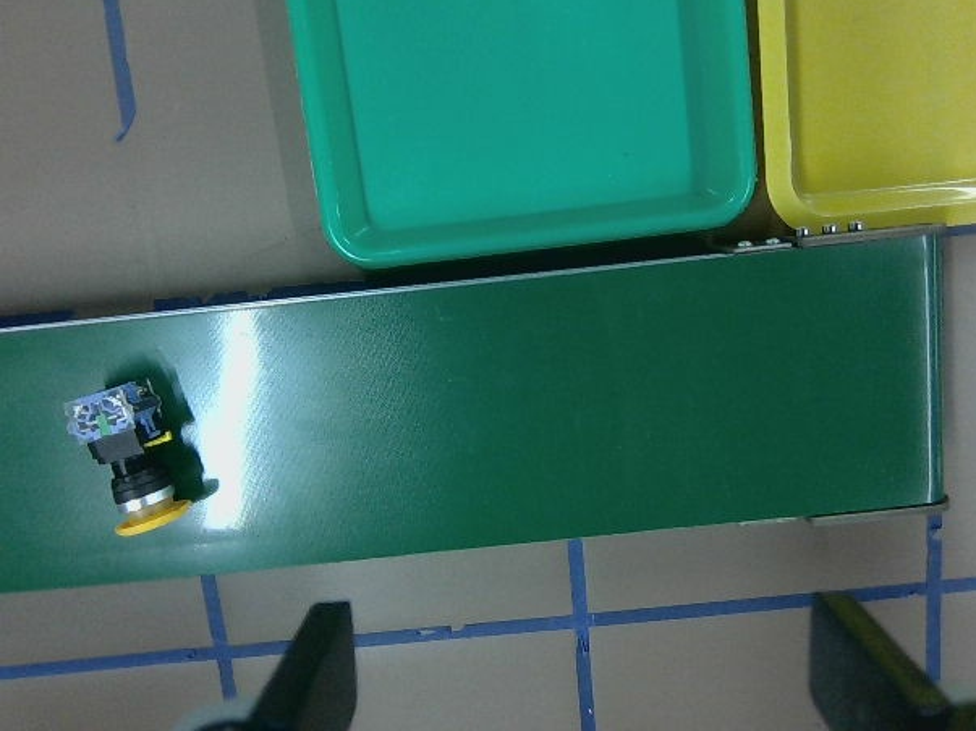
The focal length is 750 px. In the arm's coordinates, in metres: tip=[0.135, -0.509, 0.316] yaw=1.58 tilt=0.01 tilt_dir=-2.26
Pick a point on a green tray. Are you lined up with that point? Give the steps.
Green tray: pixel (502, 104)
Where the gripper would land: (546, 399)
Error right in the picture: about -0.021 m
Error up in the picture: about 0.169 m
Picture right, in the arm's axes = (cos(yaw), sin(yaw)) = (cos(1.58), sin(1.58)) = (-0.009, 1.000)
Picture up, in the arm's axes = (-sin(yaw), cos(yaw)) = (-1.000, -0.009)
Move = error right * picture right + error up * picture up = -0.021 * (-0.009, 1.000) + 0.169 * (-1.000, -0.009) = (-0.169, -0.023) m
Goal = tip + move = (0.135, -0.509) + (-0.169, -0.023) = (-0.034, -0.532) m
Length of the move = sqrt((-0.169)^2 + (-0.023)^2) = 0.171 m
Lined up (within 0.02 m)? 0.171 >= 0.02, so no
